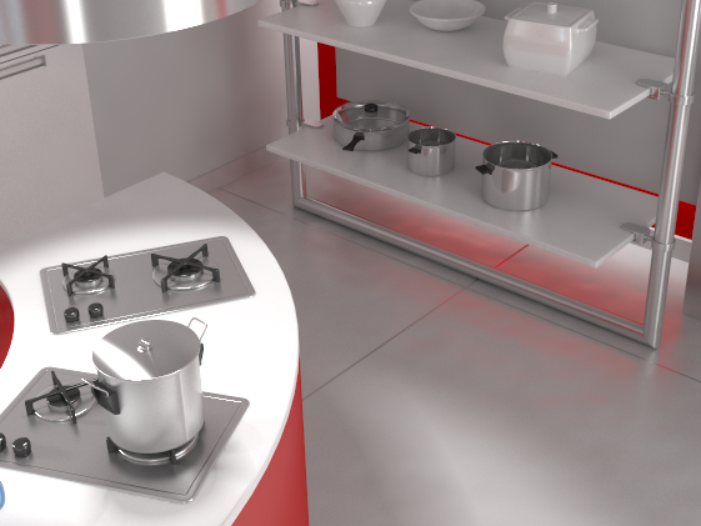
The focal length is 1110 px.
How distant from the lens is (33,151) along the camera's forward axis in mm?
4169

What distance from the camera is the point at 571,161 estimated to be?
4.13 metres

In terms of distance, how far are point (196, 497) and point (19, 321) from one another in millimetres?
733

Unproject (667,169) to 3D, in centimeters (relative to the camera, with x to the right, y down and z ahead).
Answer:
(99, -29, 347)

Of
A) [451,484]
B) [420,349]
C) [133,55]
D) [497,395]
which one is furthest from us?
[133,55]

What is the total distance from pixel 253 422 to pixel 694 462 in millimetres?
1721

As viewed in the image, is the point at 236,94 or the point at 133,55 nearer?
the point at 133,55

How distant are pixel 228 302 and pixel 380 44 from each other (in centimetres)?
165

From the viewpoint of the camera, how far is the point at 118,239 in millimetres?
2736

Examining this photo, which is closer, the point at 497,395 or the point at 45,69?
the point at 497,395

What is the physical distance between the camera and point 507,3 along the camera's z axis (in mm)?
4033

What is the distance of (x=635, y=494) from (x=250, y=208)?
2219 millimetres

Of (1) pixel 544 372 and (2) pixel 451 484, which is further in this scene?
(1) pixel 544 372

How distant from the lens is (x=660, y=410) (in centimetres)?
352

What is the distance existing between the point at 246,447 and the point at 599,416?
1759mm

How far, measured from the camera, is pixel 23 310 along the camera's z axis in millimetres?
2460

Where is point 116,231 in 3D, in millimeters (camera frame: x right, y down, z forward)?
(-586, -79, 2772)

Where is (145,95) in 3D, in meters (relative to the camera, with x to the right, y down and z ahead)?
(-0.84, -0.68, 4.50)

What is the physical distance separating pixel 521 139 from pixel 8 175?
1945mm

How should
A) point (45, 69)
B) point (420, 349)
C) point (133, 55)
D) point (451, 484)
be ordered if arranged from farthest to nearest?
point (133, 55), point (45, 69), point (420, 349), point (451, 484)

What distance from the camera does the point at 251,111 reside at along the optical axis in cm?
501

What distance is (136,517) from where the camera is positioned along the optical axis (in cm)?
188

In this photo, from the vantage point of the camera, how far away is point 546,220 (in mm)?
3755
